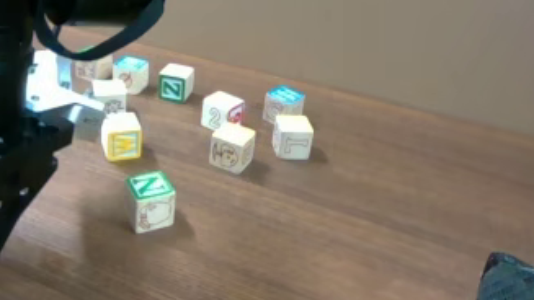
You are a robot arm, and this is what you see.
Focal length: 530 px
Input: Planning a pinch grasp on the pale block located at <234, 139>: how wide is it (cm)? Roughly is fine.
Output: 4 cm, roughly.
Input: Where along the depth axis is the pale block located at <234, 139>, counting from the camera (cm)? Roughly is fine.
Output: Its depth is about 45 cm.
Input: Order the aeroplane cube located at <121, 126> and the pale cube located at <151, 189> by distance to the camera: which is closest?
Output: It looks like the pale cube is nearer.
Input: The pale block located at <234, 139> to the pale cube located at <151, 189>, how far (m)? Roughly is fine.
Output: Estimated: 0.10 m.
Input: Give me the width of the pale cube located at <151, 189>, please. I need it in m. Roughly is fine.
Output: About 0.03 m, judging by the image.
